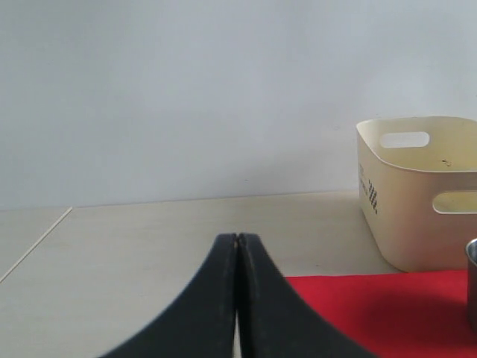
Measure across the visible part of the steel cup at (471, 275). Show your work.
True size ≈ 8.3 cm
Edges: (471, 240), (471, 324)
Apparent size = 324 - 240 = 84 px
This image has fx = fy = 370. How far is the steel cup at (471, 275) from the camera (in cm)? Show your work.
Depth = focal length × true size / apparent size = 370 × 8.3 / 84 = 36.6 cm
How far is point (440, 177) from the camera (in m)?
0.388
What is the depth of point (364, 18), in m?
0.584
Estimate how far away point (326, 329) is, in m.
0.067
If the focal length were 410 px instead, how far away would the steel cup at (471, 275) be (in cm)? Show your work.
Depth = focal length × true size / apparent size = 410 × 8.3 / 84 = 40.5 cm
